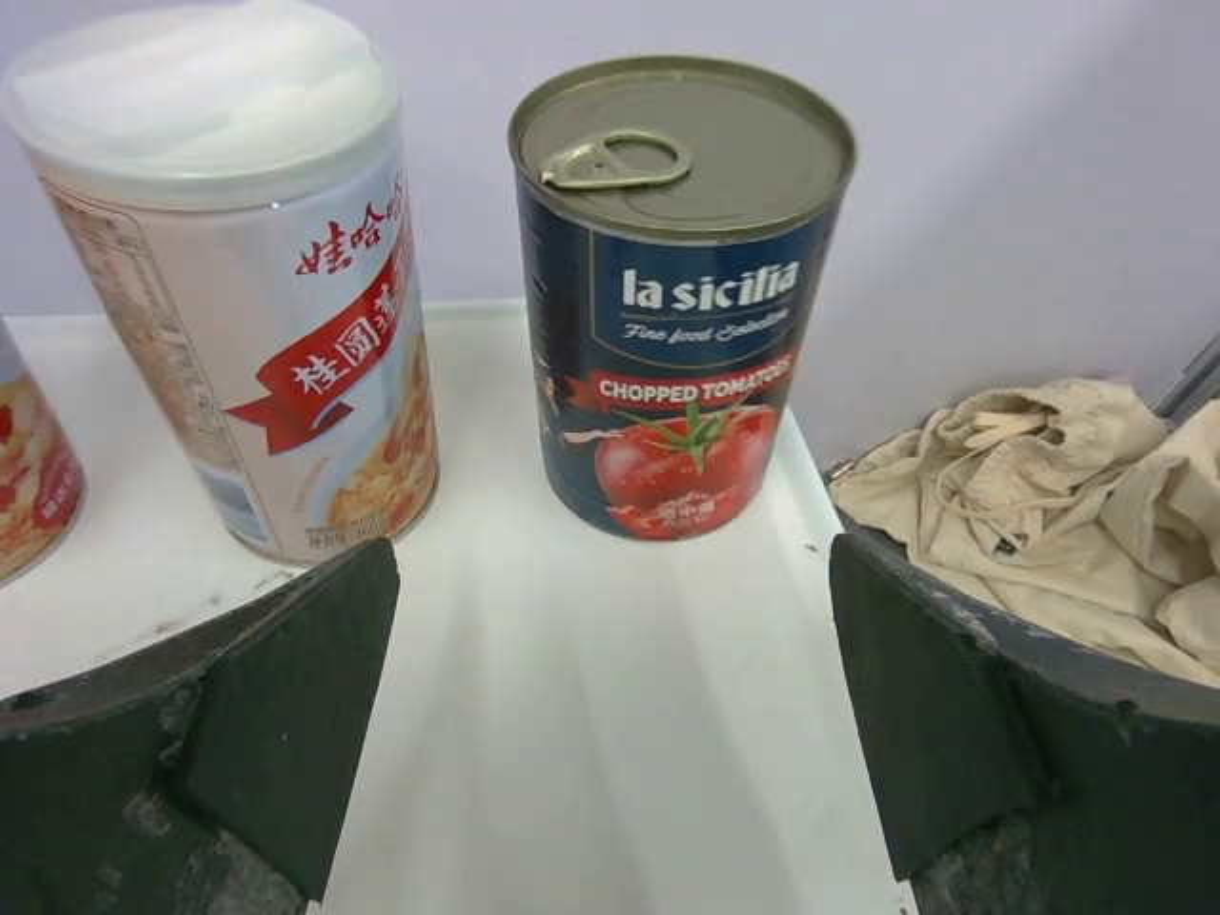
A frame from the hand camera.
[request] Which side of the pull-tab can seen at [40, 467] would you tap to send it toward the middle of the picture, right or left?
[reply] left
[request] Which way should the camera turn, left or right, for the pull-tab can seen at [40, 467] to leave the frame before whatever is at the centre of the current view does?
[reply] right
